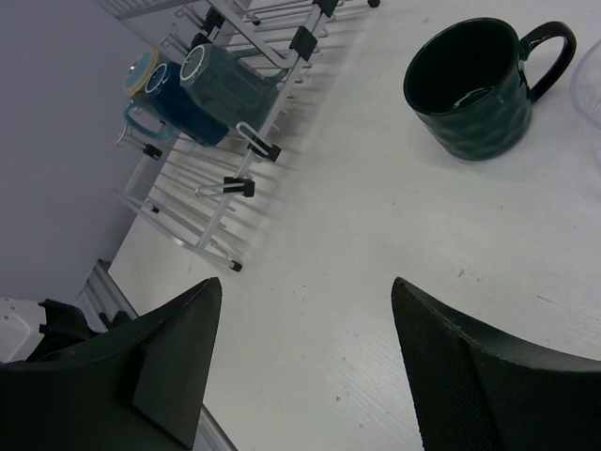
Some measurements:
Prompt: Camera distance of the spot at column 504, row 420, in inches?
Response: The depth is 2.5 in.

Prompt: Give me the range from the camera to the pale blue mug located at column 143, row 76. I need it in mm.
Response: Around 522 mm.

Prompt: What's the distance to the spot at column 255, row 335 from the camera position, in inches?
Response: Its depth is about 17.0 in.

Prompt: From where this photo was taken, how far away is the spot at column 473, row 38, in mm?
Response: Estimated at 303 mm.

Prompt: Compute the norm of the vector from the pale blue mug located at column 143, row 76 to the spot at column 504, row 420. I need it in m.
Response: Estimated: 0.589 m.

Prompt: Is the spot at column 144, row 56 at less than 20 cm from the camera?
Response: No.

